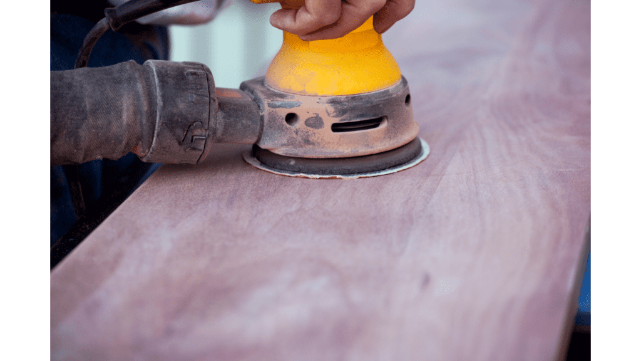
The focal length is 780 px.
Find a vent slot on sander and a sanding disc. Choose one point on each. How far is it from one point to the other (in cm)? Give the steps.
Vent slot on sander: at (357, 125), depth ≈ 54.3 cm
Sanding disc: at (340, 163), depth ≈ 53.8 cm
Gap in the image plane ≈ 2.9 cm
Depth gap = 54.3 − 53.8 = 0.5 cm
Straight-line distance = √(gap in the image plane² + depth gap²) = √(2.9² + 0.5²) = 2.9 cm
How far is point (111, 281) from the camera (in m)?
0.42
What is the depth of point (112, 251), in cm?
44.0
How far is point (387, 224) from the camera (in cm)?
46.8
